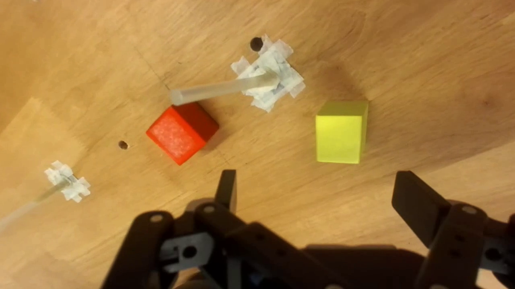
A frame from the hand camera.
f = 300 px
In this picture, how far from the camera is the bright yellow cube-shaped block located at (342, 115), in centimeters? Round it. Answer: 18
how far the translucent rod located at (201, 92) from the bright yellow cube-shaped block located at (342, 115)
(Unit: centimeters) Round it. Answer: 9
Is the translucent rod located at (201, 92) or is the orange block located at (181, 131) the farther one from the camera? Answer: orange block
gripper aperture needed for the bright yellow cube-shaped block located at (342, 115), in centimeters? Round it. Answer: 3
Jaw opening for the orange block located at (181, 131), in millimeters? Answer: 44
